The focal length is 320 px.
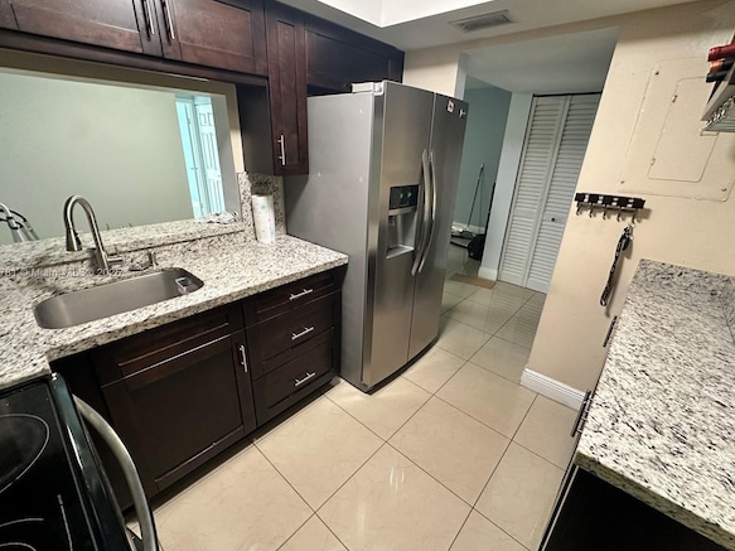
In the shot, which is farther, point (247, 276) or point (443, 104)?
point (443, 104)

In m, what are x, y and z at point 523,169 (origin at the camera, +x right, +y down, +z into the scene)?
(1.68, -1.14, 3.46)

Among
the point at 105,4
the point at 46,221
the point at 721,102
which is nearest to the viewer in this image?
the point at 721,102

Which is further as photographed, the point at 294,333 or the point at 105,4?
the point at 294,333

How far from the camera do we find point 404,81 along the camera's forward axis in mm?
2362

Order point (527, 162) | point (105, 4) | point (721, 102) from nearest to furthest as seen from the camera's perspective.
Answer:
point (721, 102), point (105, 4), point (527, 162)

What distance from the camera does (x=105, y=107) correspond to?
2.58 metres

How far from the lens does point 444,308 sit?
3354 millimetres

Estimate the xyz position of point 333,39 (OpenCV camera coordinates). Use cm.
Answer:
(-19, -132, 178)

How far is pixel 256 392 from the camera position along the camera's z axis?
1.65 meters

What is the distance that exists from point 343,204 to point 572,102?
9.03 ft

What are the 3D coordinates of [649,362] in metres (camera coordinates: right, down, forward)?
(0.82, 0.25, 0.94)

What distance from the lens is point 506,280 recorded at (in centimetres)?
398

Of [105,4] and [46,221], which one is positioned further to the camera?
[46,221]

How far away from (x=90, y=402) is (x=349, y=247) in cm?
128

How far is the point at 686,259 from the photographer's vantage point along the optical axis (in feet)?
5.18

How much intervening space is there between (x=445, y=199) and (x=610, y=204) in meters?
0.88

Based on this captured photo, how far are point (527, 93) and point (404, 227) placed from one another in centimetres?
244

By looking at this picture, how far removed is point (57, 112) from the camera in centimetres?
236

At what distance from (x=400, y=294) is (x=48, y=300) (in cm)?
168

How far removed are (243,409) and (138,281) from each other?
32.4 inches

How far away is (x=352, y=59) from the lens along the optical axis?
1912mm

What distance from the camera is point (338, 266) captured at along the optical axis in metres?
1.86
